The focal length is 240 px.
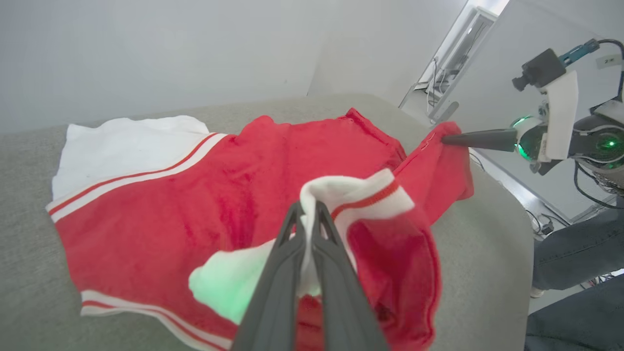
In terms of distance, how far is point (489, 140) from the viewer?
288 millimetres
